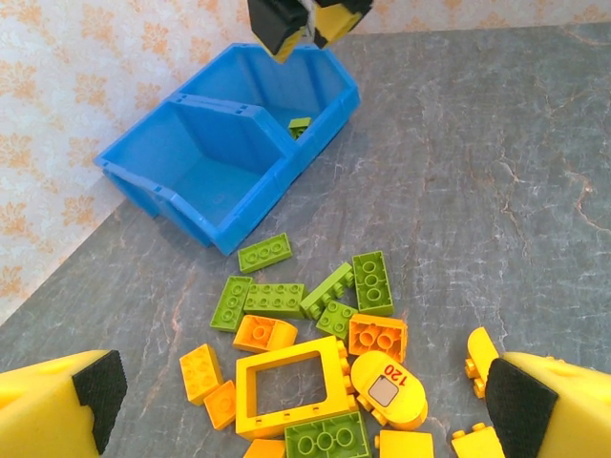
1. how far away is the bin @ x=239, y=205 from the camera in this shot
Approximately 0.449 meters.
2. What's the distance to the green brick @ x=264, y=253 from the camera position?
Its depth is about 0.453 meters.
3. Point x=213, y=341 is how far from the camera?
Point x=213, y=341 sits about 0.408 meters away.
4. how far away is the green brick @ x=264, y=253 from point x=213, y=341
About 0.116 meters, straight-line.
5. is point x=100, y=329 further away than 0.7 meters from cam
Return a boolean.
false
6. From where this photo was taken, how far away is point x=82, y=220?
Roughly 0.604 meters from the viewpoint.
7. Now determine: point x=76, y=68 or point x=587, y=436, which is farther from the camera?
Probably point x=76, y=68.
